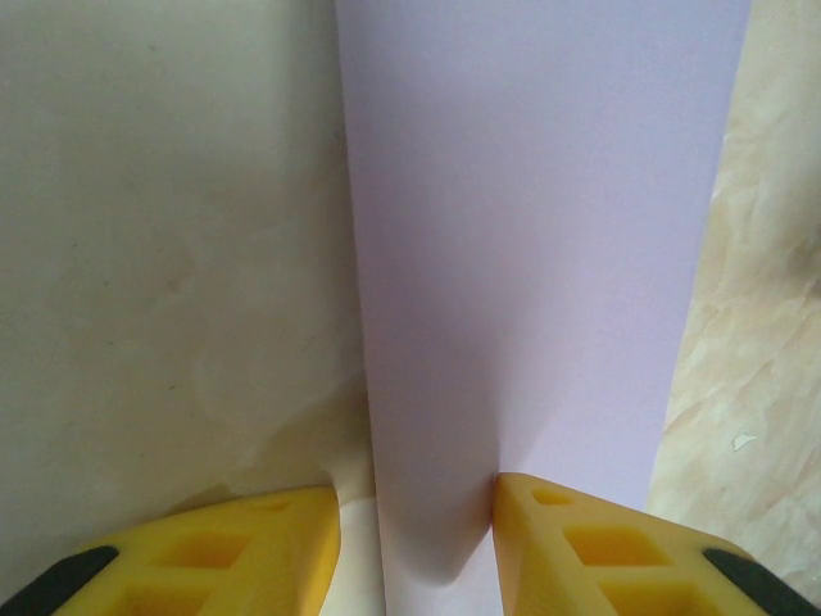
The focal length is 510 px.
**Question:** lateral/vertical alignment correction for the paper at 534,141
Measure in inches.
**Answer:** 0.8 right and 2.4 up

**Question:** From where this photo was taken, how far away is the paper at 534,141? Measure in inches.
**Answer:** 3.2

